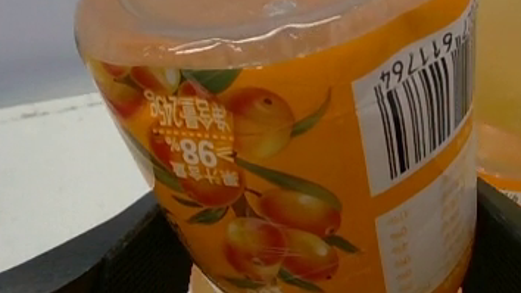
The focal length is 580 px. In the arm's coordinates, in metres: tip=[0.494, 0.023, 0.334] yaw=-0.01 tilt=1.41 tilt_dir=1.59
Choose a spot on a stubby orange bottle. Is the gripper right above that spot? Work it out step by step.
Stubby orange bottle: pixel (292, 106)
Where the gripper would land: (325, 171)
Offset right in the picture: about 0.008 m (measured parallel to the ground, though from here the point appears left of the landing spot)
Offset up in the picture: about -0.021 m (measured parallel to the ground, though from here the point appears above the landing spot)
Picture right, in the arm's axes = (cos(yaw), sin(yaw)) = (cos(-0.01), sin(-0.01)) = (1.000, -0.010)
Picture up, in the arm's axes = (-sin(yaw), cos(yaw)) = (0.010, 1.000)
Move = offset right * picture right + offset up * picture up = 0.008 * (1.000, -0.010) + (-0.021) * (0.010, 1.000) = (0.008, -0.021) m
Target = tip + move = (0.494, 0.023) + (0.008, -0.021) = (0.502, 0.002) m
Distance to move = sqrt(0.008^2 + (-0.021)^2) = 0.022 m
Lined up (within 0.02 m)? 0.022 >= 0.02, so no
